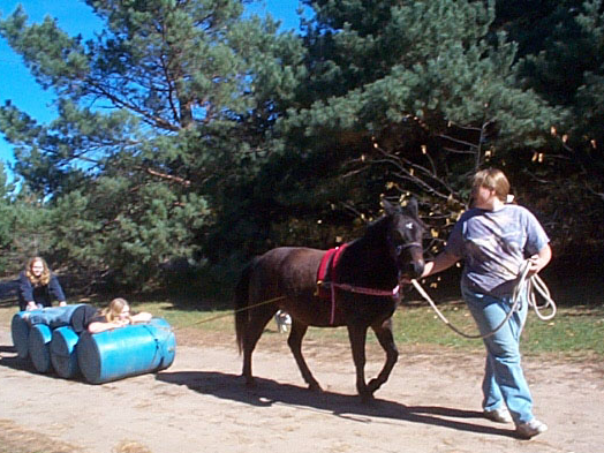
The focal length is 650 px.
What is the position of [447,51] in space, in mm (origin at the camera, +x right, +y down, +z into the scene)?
(2797, -3361, 12390)

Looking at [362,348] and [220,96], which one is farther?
[220,96]

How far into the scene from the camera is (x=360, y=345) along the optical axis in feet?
21.2

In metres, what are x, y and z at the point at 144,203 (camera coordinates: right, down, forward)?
(-4.41, -0.65, 18.10)

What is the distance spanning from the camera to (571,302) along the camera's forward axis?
12.7m

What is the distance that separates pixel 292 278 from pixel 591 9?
8870 mm

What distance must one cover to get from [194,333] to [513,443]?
8.54 metres

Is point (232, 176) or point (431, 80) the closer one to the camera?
point (431, 80)

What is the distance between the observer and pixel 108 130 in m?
17.8

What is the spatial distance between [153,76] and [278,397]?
46.6 feet

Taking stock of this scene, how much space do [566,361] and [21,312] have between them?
25.1 feet

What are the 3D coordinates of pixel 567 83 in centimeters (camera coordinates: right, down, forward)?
(533, -287, 1297)

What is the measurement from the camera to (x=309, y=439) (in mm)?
5481

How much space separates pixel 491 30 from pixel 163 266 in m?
11.2

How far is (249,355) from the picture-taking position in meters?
7.72

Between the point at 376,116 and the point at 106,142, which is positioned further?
the point at 106,142

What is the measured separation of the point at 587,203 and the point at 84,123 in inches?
506

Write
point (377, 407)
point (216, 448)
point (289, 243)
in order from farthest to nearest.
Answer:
point (289, 243)
point (377, 407)
point (216, 448)

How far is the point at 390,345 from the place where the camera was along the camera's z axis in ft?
21.7

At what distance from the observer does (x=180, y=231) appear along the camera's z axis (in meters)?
17.2

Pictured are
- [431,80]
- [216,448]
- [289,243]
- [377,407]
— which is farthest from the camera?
[289,243]

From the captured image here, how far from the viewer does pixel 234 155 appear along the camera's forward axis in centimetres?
1725

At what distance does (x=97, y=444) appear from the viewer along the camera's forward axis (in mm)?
5597
